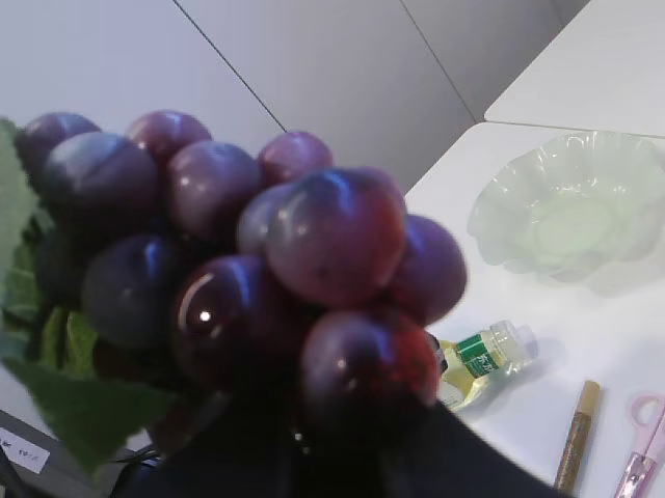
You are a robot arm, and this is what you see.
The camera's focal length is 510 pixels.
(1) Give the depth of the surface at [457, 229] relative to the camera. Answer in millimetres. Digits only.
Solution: 757
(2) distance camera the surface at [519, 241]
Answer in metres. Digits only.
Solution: 0.646
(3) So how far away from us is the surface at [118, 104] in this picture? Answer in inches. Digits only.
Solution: 40.1
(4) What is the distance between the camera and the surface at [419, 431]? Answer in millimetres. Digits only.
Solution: 75
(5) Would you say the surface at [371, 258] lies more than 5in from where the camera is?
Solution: No.
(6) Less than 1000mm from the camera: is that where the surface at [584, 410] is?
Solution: Yes.
